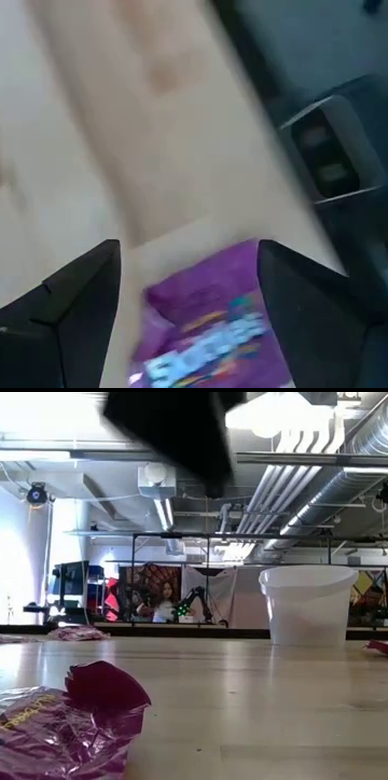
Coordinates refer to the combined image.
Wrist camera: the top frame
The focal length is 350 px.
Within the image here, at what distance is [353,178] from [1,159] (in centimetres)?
16.7

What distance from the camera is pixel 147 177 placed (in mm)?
182

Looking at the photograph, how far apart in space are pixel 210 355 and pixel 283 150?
109 mm

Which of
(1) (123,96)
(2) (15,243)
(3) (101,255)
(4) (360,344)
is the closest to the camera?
(4) (360,344)

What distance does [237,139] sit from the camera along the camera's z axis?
194 millimetres

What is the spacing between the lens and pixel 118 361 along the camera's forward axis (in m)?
0.16

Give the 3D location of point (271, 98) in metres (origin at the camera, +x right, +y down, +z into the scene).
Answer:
(0.043, -0.053, 0.200)

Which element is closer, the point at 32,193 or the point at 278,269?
the point at 278,269

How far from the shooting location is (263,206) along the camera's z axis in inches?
7.47

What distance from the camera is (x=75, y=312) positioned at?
0.06 metres

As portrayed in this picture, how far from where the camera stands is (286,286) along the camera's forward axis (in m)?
0.09

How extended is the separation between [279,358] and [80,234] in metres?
0.12

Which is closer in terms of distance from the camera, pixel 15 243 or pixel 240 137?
pixel 15 243

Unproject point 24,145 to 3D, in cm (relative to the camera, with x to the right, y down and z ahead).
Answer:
(-8.8, -2.5, 17.3)

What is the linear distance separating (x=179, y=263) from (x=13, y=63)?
13.8 centimetres

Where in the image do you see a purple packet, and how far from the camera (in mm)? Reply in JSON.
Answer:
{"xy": [212, 326], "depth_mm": 167}

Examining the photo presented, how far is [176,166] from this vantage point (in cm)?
18.5

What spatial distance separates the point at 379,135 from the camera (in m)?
0.15
